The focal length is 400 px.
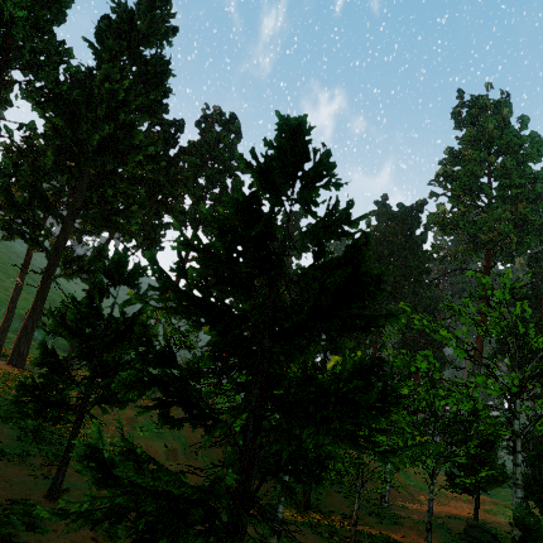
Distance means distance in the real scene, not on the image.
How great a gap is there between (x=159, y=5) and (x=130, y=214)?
1860 cm

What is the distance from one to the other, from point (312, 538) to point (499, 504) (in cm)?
2844

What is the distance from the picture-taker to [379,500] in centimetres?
3084

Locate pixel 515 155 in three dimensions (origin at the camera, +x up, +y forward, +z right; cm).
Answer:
(1542, 5285, 3297)

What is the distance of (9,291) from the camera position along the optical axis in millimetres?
52396

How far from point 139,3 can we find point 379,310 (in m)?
37.1

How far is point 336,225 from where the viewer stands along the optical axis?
6674mm

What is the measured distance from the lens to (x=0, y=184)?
26835mm

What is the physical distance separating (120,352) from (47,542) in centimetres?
672

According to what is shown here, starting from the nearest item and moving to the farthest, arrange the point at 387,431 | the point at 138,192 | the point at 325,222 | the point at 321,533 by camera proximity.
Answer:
the point at 387,431, the point at 325,222, the point at 321,533, the point at 138,192

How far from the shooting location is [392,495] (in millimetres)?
34373

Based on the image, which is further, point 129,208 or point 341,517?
point 129,208

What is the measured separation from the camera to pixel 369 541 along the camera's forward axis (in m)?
18.7

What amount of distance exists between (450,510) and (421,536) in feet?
49.2

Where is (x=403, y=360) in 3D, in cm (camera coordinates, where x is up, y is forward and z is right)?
(-444, 1953, 664)

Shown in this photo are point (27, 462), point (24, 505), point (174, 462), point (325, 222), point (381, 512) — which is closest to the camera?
point (325, 222)

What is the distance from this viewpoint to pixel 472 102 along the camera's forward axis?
57.8 meters

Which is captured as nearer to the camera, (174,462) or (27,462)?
(27,462)

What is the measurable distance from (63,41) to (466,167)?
4859 cm

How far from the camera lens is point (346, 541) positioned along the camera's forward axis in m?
17.9

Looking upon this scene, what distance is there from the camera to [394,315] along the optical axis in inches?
205

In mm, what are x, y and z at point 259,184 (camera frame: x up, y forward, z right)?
(1469, 7008, -167)
